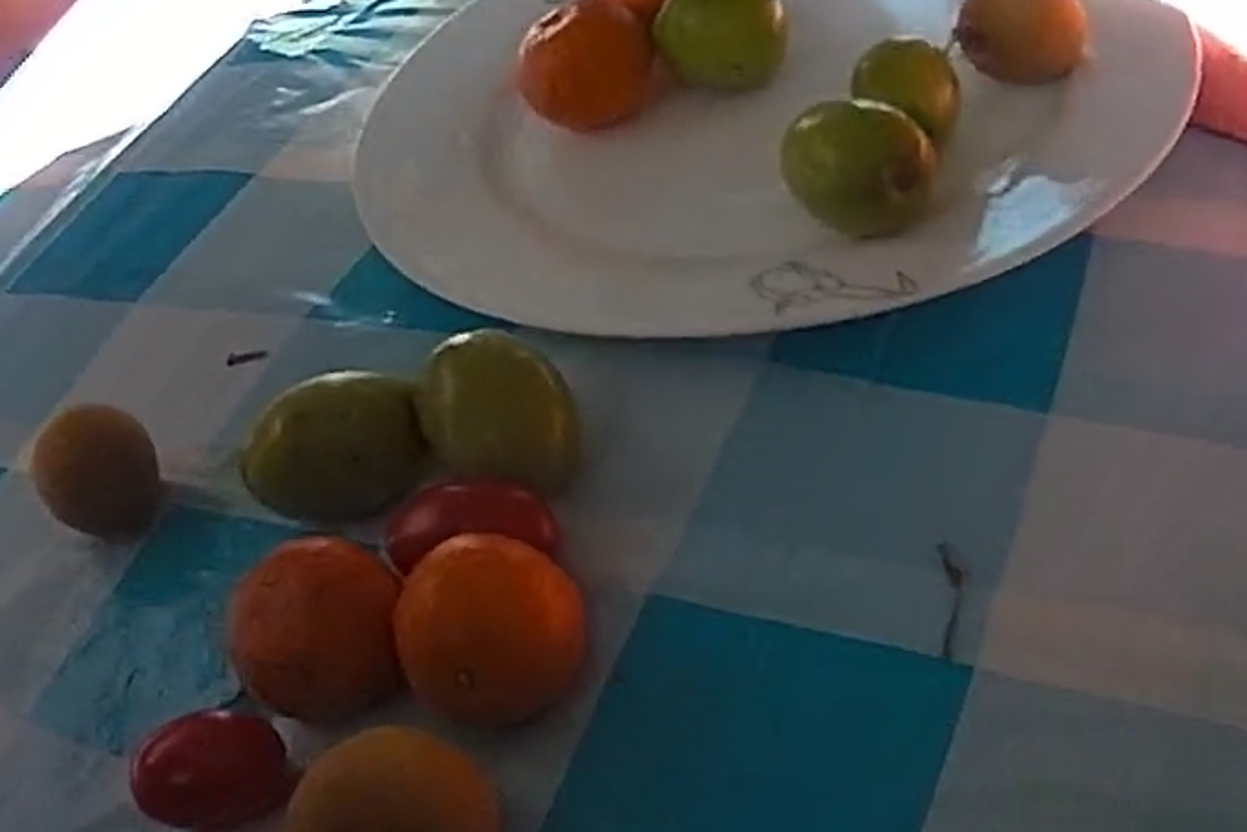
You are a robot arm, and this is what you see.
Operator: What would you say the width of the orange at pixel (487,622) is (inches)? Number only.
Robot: 1.2
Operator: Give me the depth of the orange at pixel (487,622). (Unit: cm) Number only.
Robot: 20.6
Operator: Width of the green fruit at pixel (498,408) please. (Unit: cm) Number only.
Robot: 3.1
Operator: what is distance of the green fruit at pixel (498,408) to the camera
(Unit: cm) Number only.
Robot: 24.0
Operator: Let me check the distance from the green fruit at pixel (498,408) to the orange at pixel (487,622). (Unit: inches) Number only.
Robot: 2.0
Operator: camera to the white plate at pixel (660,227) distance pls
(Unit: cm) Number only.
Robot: 28.8
